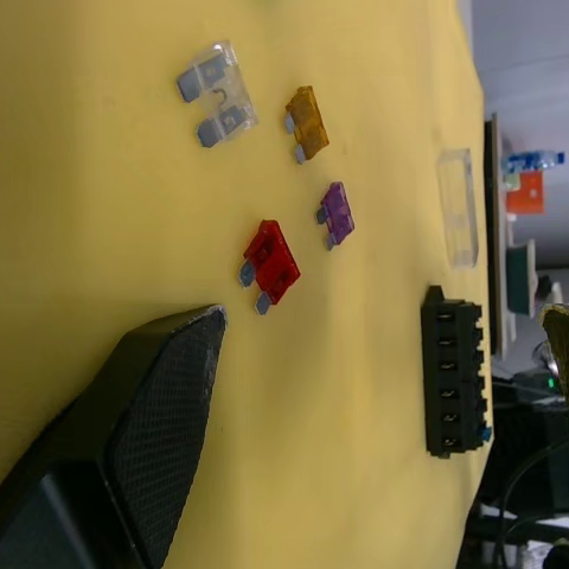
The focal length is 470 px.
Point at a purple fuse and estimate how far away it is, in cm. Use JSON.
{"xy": [333, 212], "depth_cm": 15.7}
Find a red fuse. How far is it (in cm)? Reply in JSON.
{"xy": [270, 266], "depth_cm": 11.8}
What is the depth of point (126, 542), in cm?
6.0
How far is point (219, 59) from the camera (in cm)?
10.1
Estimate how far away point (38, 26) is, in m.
0.07
